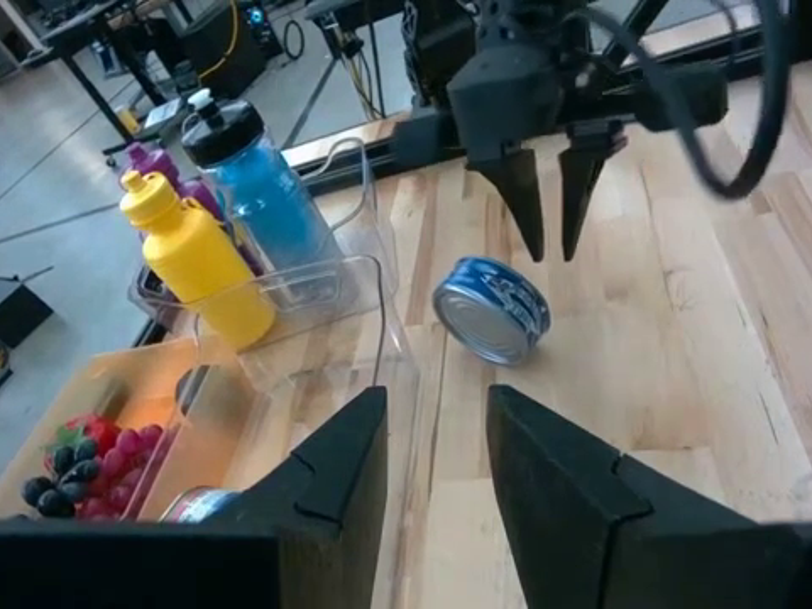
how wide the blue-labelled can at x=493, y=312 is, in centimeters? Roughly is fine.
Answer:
8 centimeters
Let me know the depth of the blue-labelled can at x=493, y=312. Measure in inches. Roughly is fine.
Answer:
15 inches
